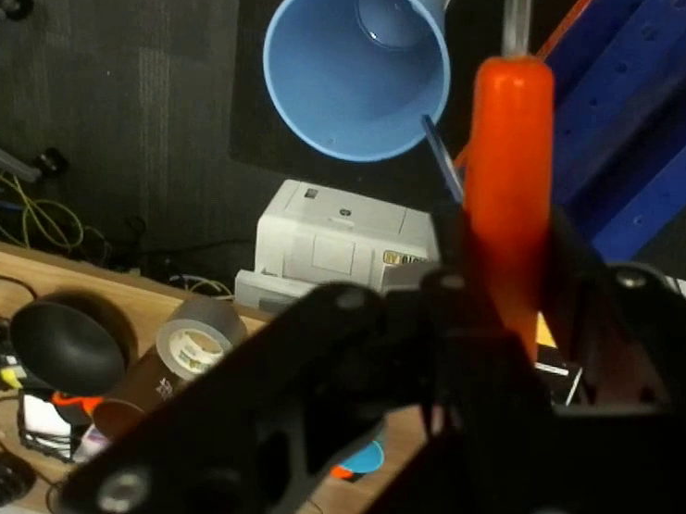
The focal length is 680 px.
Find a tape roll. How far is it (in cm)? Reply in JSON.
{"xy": [201, 333], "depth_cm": 92.2}
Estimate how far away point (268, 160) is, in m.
0.51
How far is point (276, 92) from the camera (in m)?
0.33
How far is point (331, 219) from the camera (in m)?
1.54
